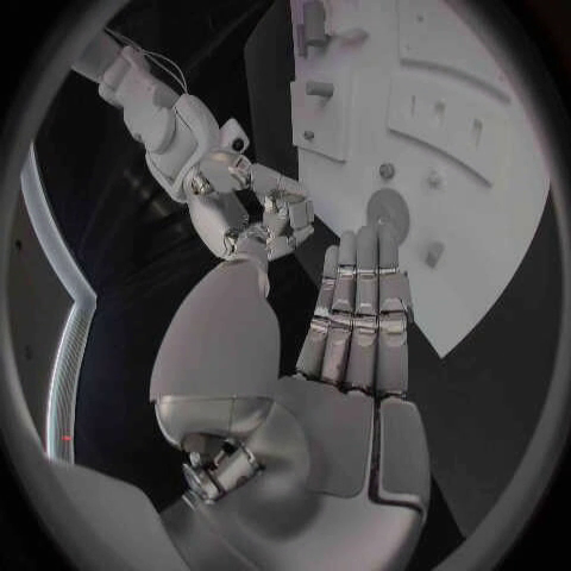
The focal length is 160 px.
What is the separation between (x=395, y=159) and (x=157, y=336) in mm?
1221

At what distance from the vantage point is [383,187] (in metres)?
0.17

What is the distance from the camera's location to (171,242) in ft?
4.78

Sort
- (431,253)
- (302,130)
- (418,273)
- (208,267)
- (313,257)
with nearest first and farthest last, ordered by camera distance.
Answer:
(431,253)
(418,273)
(302,130)
(313,257)
(208,267)

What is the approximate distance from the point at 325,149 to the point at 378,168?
96 millimetres

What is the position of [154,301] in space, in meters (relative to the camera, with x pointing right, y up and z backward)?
(-1.042, -0.112, -1.006)

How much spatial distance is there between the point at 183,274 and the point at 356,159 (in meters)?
1.36

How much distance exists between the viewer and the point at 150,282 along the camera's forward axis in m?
1.16

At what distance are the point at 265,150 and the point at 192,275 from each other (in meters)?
0.99

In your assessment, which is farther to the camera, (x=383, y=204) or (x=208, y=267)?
(x=208, y=267)

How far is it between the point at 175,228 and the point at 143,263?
490 millimetres

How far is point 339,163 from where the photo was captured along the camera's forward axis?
0.22 metres

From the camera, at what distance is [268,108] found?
0.36 m

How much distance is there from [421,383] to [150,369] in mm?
1124

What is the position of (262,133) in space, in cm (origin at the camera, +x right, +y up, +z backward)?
(-8.7, 40.9, -46.0)

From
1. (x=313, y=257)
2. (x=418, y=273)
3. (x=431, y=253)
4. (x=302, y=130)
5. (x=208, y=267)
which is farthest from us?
(x=208, y=267)

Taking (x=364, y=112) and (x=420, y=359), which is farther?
(x=420, y=359)

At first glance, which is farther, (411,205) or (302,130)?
(302,130)

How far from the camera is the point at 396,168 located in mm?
140

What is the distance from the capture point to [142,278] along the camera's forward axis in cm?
121.6

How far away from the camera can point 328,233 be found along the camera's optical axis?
0.33 meters

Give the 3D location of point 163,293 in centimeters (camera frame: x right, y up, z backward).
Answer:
(-97.5, -6.0, -105.2)

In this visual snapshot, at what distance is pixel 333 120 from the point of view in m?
0.18
